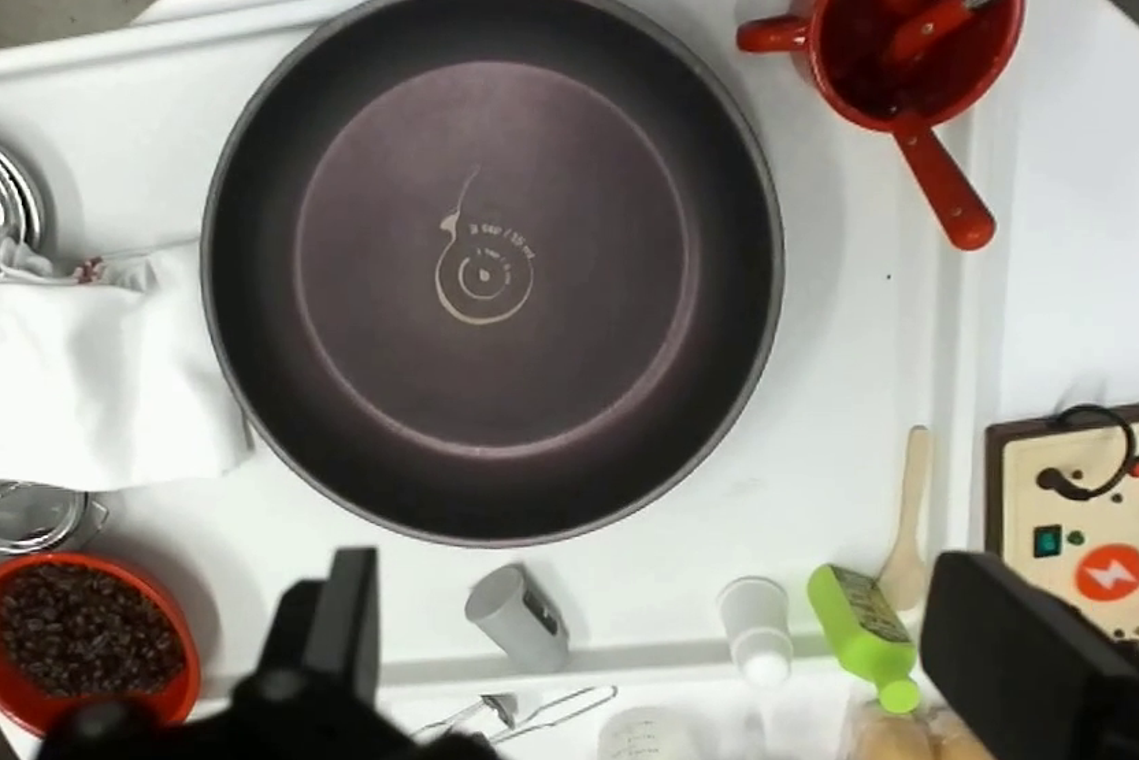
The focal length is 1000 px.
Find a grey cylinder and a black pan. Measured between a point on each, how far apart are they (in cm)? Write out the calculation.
Grey cylinder: pixel (520, 619), depth ≈ 64.3 cm
Black pan: pixel (490, 249), depth ≈ 58.3 cm
Gap in the image plane ≈ 22.5 cm
Depth gap = 64.3 - 58.3 = 6.0 cm
Distance = √(gap in the image plane² + depth gap²) = √(22.5² + 6.0²) = 23.3 cm
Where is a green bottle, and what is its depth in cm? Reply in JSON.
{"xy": [860, 625], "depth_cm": 57.4}
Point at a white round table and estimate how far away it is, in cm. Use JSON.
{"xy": [1128, 263], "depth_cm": 56.2}
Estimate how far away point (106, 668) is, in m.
0.717
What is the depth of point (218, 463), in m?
0.628
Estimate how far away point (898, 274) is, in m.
0.569
